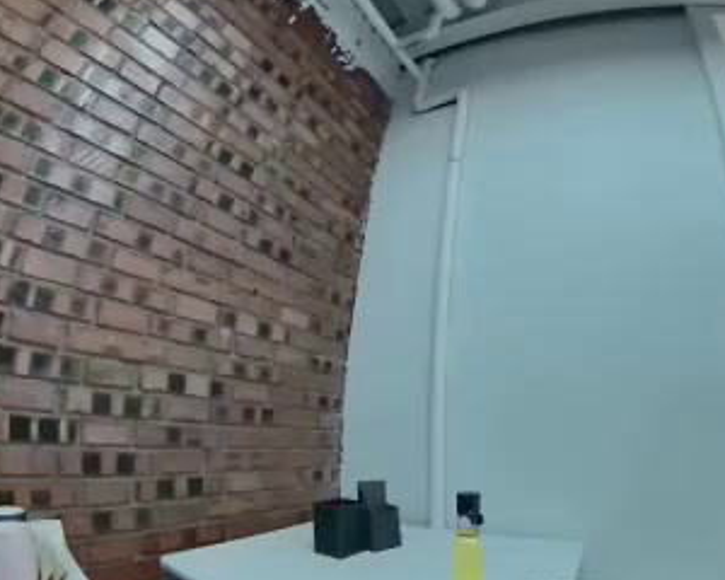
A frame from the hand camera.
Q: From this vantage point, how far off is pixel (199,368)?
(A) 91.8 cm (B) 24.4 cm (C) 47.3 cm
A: (A) 91.8 cm
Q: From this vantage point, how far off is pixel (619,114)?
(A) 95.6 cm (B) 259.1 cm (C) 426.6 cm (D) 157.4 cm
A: (A) 95.6 cm
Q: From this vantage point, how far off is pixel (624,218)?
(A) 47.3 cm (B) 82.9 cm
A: (B) 82.9 cm
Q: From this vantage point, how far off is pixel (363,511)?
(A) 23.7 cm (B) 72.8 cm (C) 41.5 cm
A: (B) 72.8 cm
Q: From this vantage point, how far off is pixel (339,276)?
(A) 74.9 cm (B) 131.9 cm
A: (B) 131.9 cm
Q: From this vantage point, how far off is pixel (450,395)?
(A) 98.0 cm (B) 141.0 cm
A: (A) 98.0 cm
